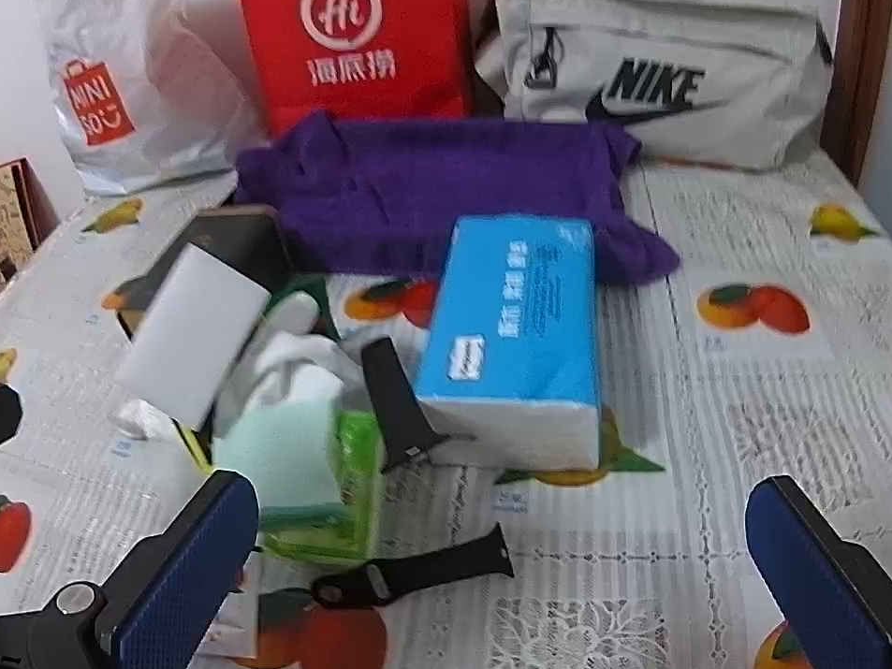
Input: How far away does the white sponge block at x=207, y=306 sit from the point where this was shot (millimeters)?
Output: Somewhere near 259 millimeters.
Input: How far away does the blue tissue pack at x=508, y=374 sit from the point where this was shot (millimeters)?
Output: Somewhere near 270 millimeters.
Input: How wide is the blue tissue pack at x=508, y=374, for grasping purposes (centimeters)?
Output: It measures about 8.4 centimeters.
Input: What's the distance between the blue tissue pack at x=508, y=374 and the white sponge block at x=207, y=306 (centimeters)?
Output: Just about 15.3 centimeters.
